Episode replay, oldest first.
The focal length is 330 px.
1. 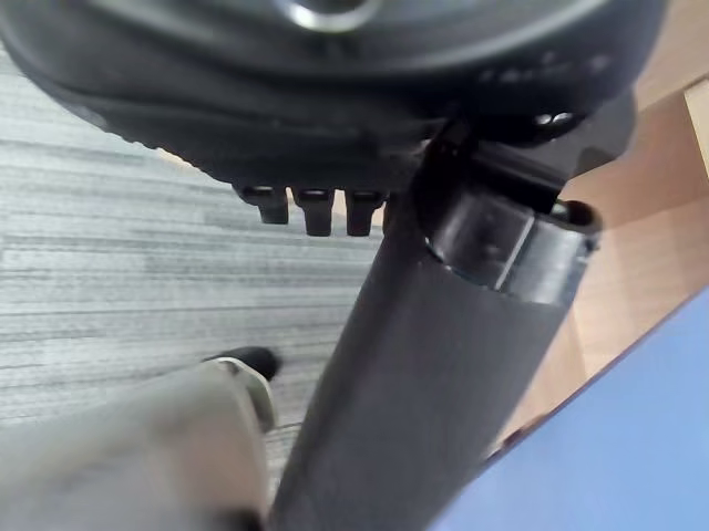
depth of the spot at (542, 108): 0.048 meters
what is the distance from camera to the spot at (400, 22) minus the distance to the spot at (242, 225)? -0.508 meters
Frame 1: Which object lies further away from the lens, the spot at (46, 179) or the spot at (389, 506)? the spot at (46, 179)
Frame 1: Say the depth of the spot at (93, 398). 0.426 meters
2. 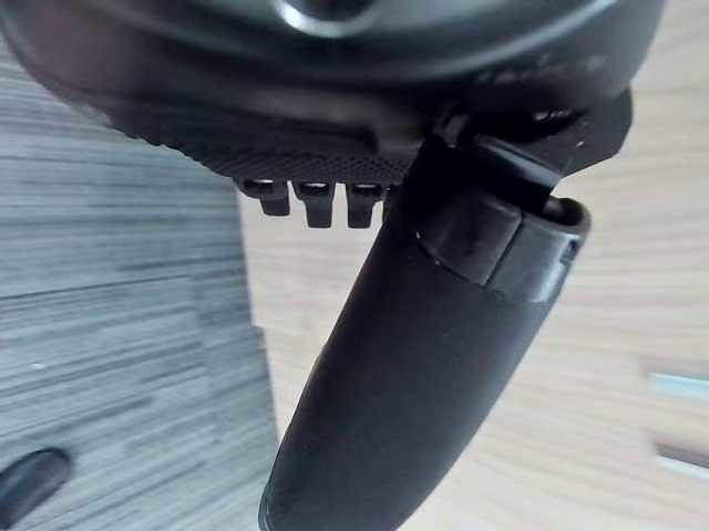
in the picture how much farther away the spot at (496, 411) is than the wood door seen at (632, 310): 0.086 meters
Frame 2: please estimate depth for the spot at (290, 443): 0.069 meters
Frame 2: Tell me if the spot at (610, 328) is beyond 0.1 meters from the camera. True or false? true
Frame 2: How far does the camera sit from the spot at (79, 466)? 0.491 meters
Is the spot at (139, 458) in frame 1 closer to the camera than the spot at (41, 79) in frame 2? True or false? false
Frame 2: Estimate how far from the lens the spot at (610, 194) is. 0.215 meters
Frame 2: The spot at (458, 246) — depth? 0.050 meters
